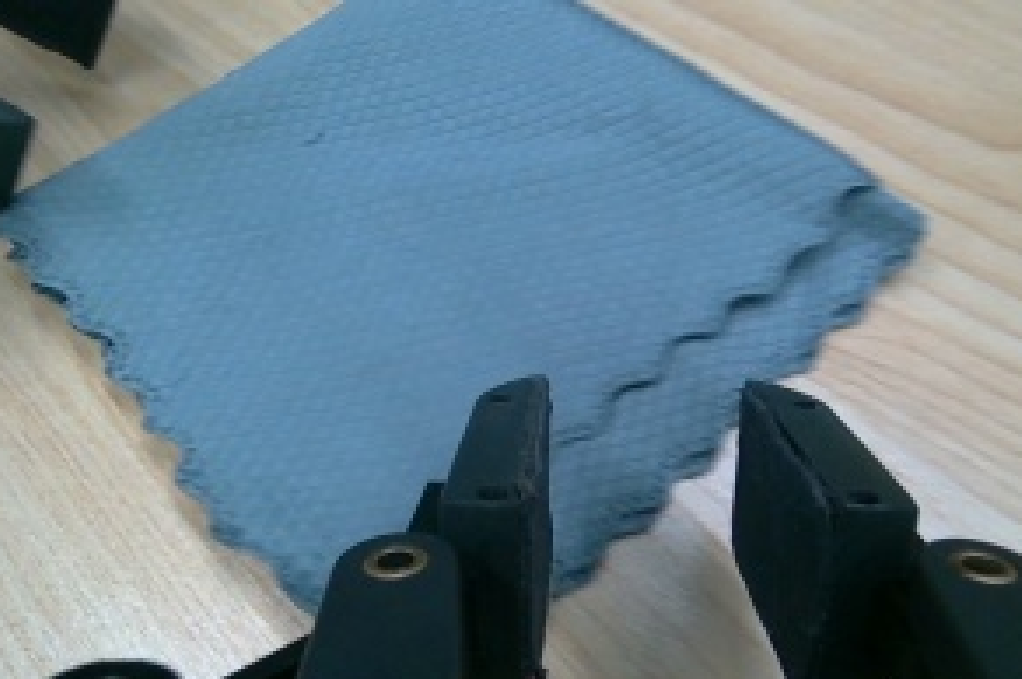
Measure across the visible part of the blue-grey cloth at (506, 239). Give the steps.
True span: about 13.0 cm
Edge pixels: (179, 477), (715, 89)
Span in pixels = sqrt((715 - 179)^2 + (477 - 89)^2) = 662 px
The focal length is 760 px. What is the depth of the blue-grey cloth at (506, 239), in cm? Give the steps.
Distance from the camera = focal length * true span / span in pixels = 760 * 13.0 / 662 = 14.9 cm
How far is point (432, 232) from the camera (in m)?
0.15
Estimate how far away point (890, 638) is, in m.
0.07
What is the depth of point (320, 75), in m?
0.17
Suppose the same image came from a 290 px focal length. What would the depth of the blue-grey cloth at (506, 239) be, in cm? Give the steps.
Distance from the camera = focal length * true span / span in pixels = 290 * 13.0 / 662 = 5.7 cm
